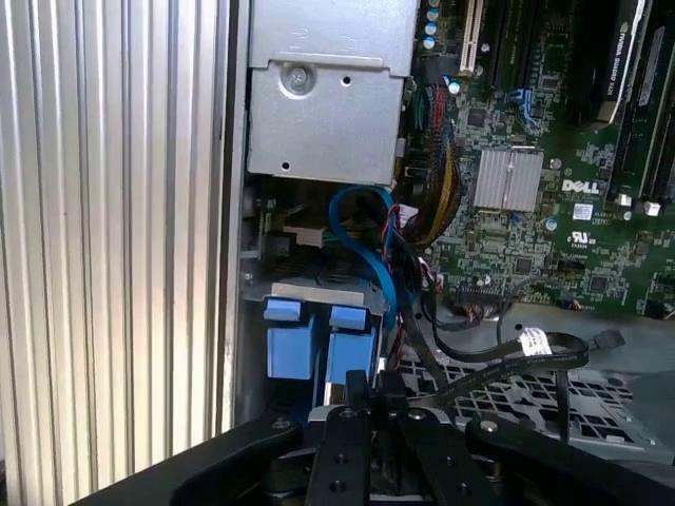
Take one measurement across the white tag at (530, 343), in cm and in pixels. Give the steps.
True size ≈ 1.5 cm
Endpoints: (521, 347), (546, 338)
Size in pixels = √((546 - 521)² + (347 - 338)²) = 27 px
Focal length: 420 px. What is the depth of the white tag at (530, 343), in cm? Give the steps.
Depth = focal length · true size / size in pixels = 420 · 1.5 / 27 = 23.3 cm
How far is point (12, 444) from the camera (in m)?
0.43
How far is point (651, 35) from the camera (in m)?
0.27
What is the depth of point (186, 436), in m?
0.40
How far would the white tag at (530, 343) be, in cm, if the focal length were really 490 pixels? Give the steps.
Depth = focal length · true size / size in pixels = 490 · 1.5 / 27 = 27.2 cm
